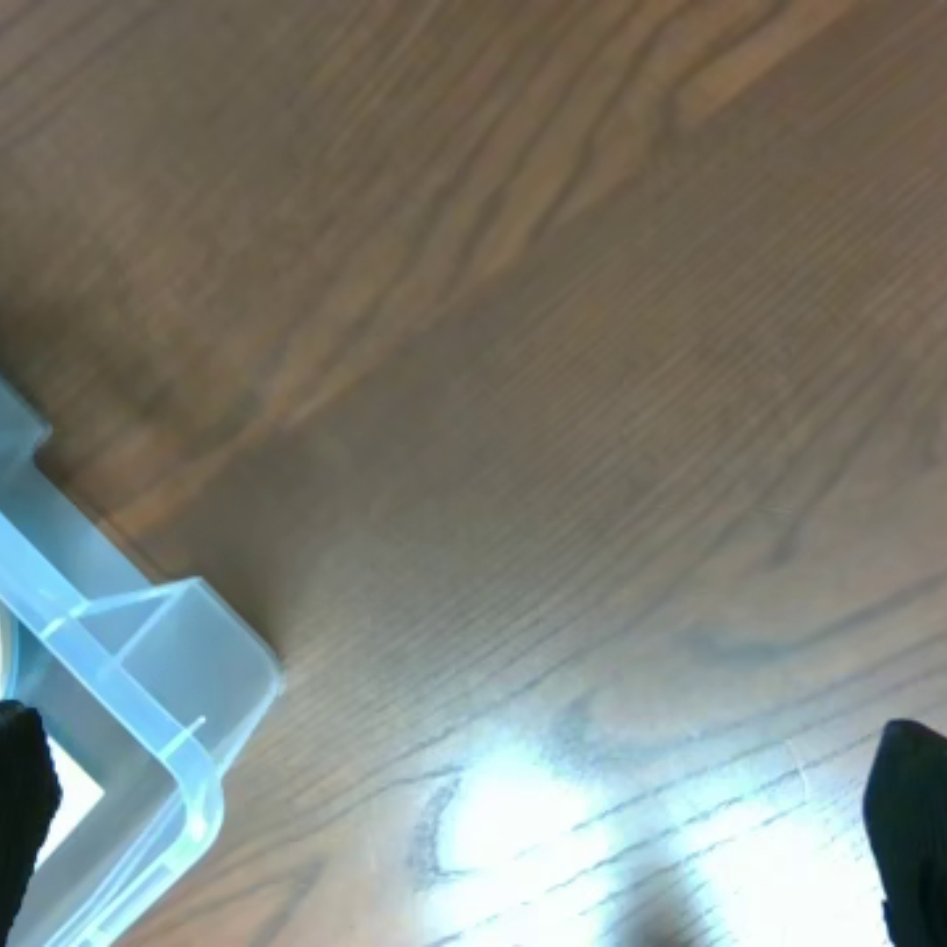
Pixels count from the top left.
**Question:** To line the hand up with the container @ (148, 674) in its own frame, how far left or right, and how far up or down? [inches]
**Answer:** 4.4 left, 5.0 down

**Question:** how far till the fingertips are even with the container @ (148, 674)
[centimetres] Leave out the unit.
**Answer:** 18.1

